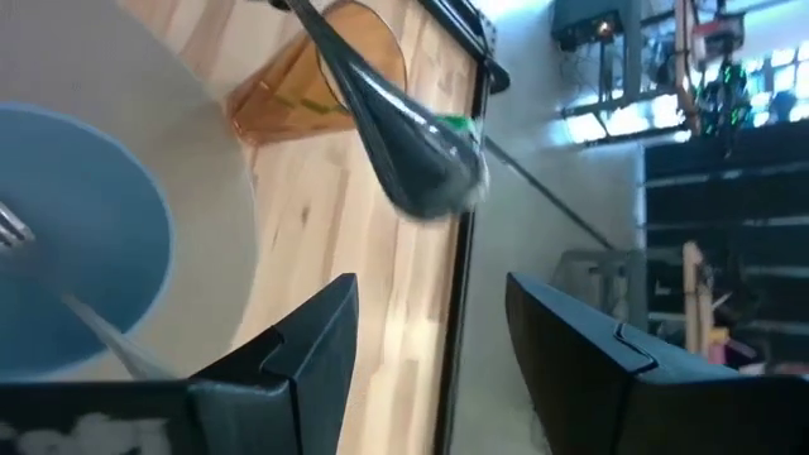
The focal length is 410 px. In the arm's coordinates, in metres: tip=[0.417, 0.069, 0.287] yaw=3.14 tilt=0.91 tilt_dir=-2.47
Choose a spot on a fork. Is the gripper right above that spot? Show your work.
Fork: at (18, 239)
Spot straight below the gripper: (171, 290)
Gap right in the image ≈ -0.076 m
Gap up in the image ≈ 0.032 m
Image right, in the arm's axes = (cos(yaw), sin(yaw)) = (cos(3.14), sin(3.14)) = (-1.000, 0.002)
Image up, in the arm's axes = (-sin(yaw), cos(yaw)) = (-0.002, -1.000)
Move = gap right × image right + gap up × image up = -0.076 × (-1.000, 0.002) + 0.032 × (-0.002, -1.000) = (0.076, -0.032) m
New position = tip + move = (0.417, 0.069) + (0.076, -0.032) = (0.493, 0.037) m
Distance to move = √(0.076² + (-0.032)²) = 0.082 m
Lined up (within 0.02 m)? 0.082 ≥ 0.02, so no
